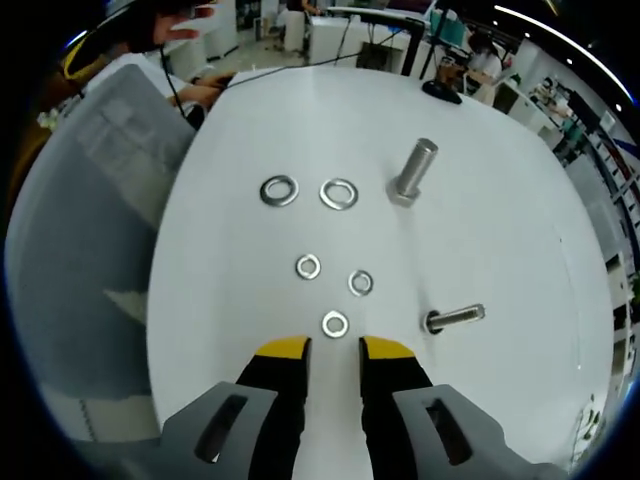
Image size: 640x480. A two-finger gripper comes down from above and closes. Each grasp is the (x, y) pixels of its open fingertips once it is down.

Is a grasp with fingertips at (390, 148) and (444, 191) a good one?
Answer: Yes

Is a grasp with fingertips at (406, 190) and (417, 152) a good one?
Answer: Yes

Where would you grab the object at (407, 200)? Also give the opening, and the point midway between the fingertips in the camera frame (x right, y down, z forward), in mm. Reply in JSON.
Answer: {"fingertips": [[405, 149], [423, 196]], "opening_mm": 57, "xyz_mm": [74, -63, 162]}

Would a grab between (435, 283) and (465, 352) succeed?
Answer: Yes

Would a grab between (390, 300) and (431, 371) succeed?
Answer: No

